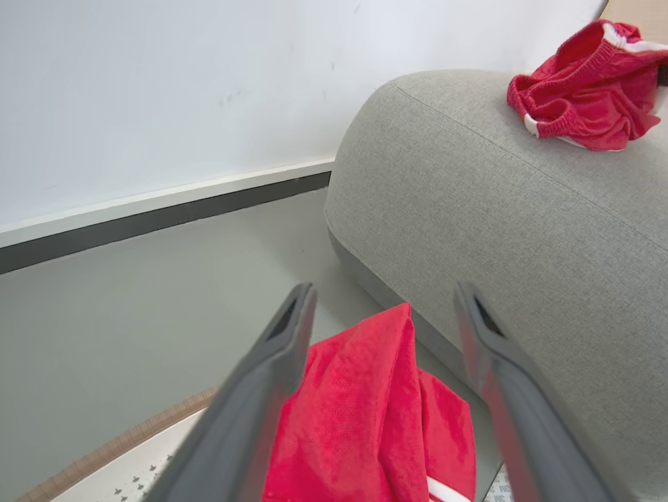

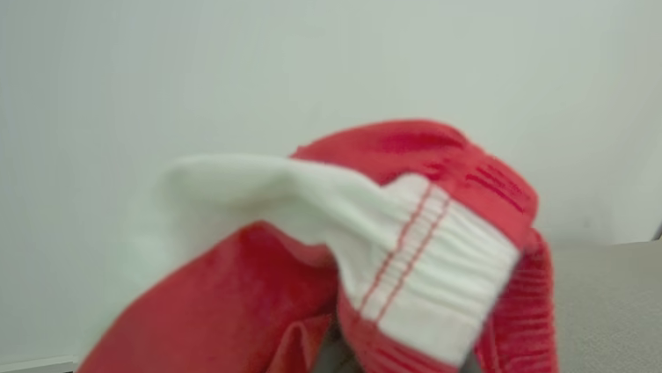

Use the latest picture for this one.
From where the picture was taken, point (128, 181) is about 0.63 m away.
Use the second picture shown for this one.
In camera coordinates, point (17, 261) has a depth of 0.60 m.
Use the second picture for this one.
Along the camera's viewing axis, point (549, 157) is 1.01 m out.
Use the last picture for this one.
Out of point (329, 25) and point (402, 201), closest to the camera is point (402, 201).
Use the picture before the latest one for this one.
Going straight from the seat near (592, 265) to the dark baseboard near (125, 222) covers 0.62 m.
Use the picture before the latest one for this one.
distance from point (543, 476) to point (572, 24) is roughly 1.61 m
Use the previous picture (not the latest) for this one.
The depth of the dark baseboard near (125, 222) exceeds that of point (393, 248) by 0.13 m.
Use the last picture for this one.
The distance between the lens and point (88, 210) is 0.62 m.
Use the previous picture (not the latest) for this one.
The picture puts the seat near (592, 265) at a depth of 0.27 m.
